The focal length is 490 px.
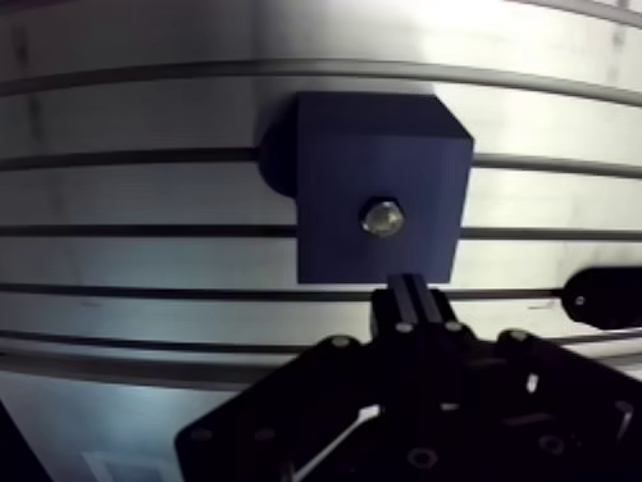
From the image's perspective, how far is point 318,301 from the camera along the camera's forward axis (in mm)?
329

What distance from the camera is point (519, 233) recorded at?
12.06 inches

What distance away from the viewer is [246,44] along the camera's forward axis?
238 mm

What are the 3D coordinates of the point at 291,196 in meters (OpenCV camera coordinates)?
(-0.016, -0.025, 0.274)

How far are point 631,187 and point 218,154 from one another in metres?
0.270

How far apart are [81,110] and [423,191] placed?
0.638 feet

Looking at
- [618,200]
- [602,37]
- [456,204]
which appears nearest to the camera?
[456,204]

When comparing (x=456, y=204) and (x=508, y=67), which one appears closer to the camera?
(x=456, y=204)

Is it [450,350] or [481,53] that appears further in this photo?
[481,53]

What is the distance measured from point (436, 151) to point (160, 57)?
0.498 ft

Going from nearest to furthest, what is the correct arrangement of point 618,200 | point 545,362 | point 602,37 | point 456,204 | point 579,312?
point 545,362, point 456,204, point 602,37, point 618,200, point 579,312

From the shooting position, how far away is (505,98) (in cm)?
25.5

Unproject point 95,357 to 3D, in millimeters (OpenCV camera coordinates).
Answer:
(-180, 92, 356)

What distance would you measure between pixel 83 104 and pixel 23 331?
0.676 feet

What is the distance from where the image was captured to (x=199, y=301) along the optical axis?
0.327 meters

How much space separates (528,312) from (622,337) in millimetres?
114

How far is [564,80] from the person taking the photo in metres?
0.253

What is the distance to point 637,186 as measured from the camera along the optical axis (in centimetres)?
28.4

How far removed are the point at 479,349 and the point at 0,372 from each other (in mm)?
400

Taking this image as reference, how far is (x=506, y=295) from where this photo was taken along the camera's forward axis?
1.093ft

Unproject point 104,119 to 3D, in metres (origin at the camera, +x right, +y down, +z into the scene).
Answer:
(-0.123, -0.069, 0.256)

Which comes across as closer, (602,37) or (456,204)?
(456,204)

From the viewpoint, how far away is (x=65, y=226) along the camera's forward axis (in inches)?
11.68
